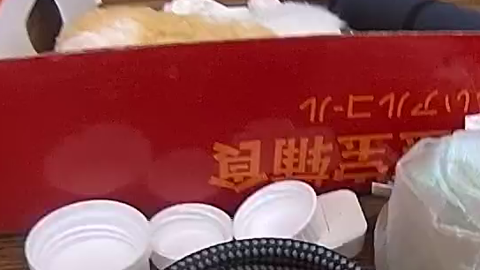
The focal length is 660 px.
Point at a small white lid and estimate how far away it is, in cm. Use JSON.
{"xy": [276, 210], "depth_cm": 22.0}
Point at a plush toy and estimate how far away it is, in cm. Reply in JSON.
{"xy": [188, 19], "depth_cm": 24.0}
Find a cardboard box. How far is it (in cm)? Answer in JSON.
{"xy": [153, 127], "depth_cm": 21.0}
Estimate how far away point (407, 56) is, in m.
0.208
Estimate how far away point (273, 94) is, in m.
0.209
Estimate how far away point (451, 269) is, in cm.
16.7
